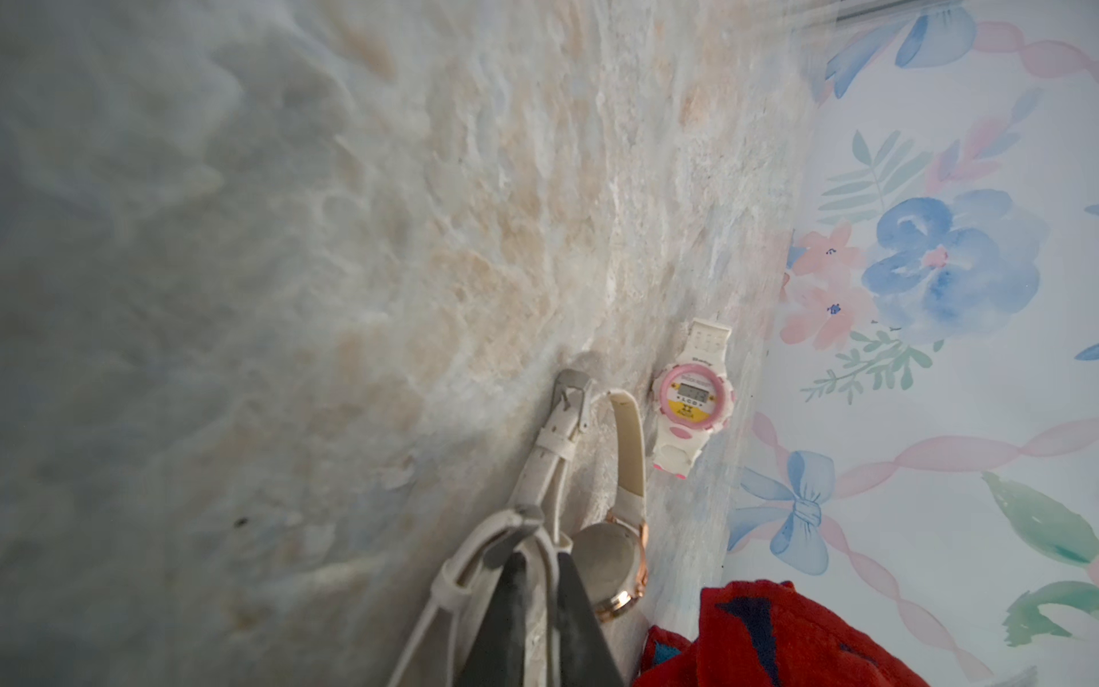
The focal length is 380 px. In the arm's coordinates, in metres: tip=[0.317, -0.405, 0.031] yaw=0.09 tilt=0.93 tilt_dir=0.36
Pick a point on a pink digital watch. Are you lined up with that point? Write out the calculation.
Pink digital watch: pixel (693, 395)
Going straight down, the gripper lands at: (542, 567)
Gap right in the picture ≈ 0.097 m
Gap up in the picture ≈ 0.014 m
Picture right, in the arm's axes = (cos(yaw), sin(yaw)) = (cos(0.09), sin(0.09)) = (0.996, 0.090)
Picture up, in the arm's axes = (-sin(yaw), cos(yaw)) = (-0.090, 0.996)
Move = gap right × picture right + gap up × picture up = 0.097 × (0.996, 0.090) + 0.014 × (-0.090, 0.996) = (0.095, 0.023) m
Target = tip + move = (0.317, -0.405) + (0.095, 0.023) = (0.412, -0.382) m
Length of the move = √(0.095² + 0.023²) = 0.098 m
Lined up (within 0.02 m)? 0.098 ≥ 0.02, so no
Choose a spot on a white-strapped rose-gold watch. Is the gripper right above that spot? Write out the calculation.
White-strapped rose-gold watch: pixel (606, 560)
Going straight down, the gripper lands at: (542, 567)
Gap right in the picture ≈ 0.030 m
Gap up in the picture ≈ -0.017 m
Picture right, in the arm's axes = (cos(yaw), sin(yaw)) = (cos(0.09), sin(0.09)) = (0.996, 0.090)
Picture up, in the arm's axes = (-sin(yaw), cos(yaw)) = (-0.090, 0.996)
Move = gap right × picture right + gap up × picture up = 0.030 × (0.996, 0.090) + (-0.017) × (-0.090, 0.996) = (0.031, -0.014) m
Target = tip + move = (0.317, -0.405) + (0.031, -0.014) = (0.348, -0.419) m
Length of the move = √(0.031² + (-0.014)²) = 0.034 m
Lined up (within 0.02 m)? 0.034 ≥ 0.02, so no
